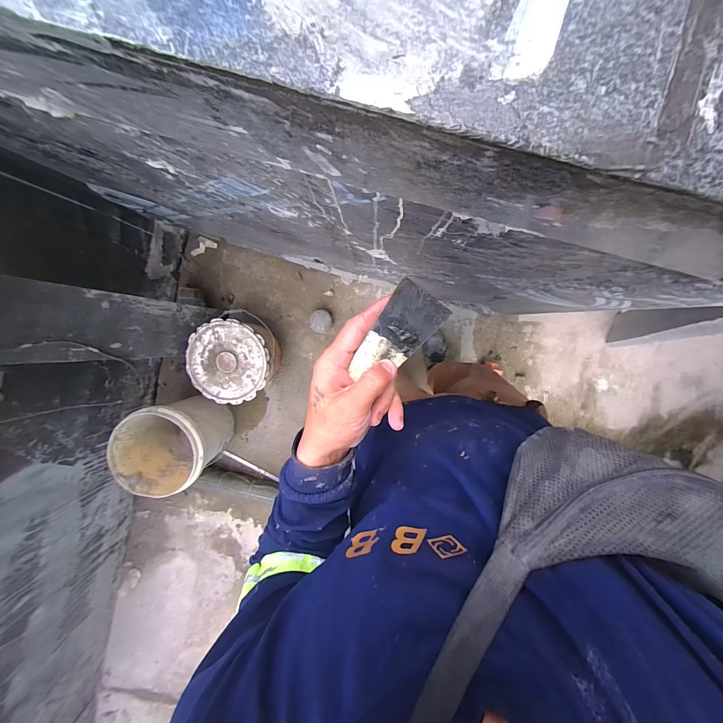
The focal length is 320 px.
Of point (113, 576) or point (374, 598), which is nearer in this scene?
point (374, 598)

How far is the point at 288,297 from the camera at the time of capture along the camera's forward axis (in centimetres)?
133.0

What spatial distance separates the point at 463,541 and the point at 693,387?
1672 mm

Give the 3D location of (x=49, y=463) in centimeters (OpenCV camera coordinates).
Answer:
(-103.8, 33.9, 106.4)

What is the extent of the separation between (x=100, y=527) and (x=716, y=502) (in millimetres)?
1851

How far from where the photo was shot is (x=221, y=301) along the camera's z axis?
1350 millimetres

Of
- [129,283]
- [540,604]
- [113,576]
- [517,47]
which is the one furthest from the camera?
[113,576]

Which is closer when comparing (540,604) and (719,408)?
(540,604)

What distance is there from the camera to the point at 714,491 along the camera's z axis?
0.802 ft

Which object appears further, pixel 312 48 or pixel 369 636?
pixel 369 636

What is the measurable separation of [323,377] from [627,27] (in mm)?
264

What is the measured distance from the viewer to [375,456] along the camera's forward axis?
502mm

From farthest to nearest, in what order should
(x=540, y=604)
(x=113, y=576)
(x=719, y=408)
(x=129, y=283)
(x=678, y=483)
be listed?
1. (x=113, y=576)
2. (x=719, y=408)
3. (x=129, y=283)
4. (x=678, y=483)
5. (x=540, y=604)

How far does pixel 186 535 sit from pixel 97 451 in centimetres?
56.7

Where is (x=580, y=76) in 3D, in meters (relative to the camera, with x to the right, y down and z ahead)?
(0.112, -0.146, 0.164)

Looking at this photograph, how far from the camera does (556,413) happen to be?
1.337m

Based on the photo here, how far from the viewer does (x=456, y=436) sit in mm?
399

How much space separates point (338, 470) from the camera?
0.321 meters

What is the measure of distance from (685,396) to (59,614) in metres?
2.633

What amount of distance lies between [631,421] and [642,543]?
1439 millimetres

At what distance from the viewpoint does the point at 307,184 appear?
40.4 cm

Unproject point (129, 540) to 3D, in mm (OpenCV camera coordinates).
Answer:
(-1103, 851, 1521)

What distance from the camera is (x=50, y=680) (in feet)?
4.150
